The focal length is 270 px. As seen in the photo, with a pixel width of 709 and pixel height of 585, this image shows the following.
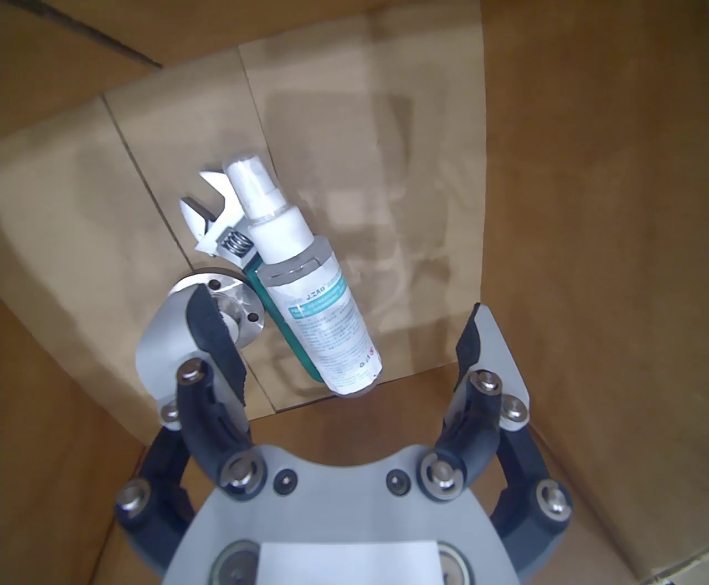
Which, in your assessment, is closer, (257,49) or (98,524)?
(257,49)

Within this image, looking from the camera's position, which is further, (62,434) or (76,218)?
(62,434)

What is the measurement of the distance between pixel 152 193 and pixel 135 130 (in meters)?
0.027

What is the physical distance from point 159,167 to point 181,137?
1.8cm

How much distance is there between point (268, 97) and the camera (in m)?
0.122

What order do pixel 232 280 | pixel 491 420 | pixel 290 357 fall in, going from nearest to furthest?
pixel 491 420 → pixel 232 280 → pixel 290 357

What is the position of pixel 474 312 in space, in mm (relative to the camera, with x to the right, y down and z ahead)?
(58, 8, 117)

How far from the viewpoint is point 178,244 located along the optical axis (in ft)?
0.452

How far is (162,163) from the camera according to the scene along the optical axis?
0.395 ft

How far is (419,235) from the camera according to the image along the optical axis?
168 millimetres

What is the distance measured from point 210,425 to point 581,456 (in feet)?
0.573

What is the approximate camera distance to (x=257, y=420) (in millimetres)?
202

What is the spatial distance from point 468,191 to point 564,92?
0.068 metres

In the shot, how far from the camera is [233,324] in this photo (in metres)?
0.157

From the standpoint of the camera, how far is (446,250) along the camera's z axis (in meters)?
0.174

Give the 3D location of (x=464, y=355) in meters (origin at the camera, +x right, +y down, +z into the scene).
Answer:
(0.050, 0.025, 0.109)

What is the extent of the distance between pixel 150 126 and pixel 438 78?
0.139 m

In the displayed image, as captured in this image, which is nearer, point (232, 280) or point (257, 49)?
point (257, 49)

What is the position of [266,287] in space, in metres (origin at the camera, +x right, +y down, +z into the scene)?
(-0.037, -0.004, 0.124)

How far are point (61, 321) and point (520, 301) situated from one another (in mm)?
266

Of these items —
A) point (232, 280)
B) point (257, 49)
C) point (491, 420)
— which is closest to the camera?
point (491, 420)

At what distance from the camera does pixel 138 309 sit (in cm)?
14.6

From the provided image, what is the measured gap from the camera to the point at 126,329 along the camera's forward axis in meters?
0.151
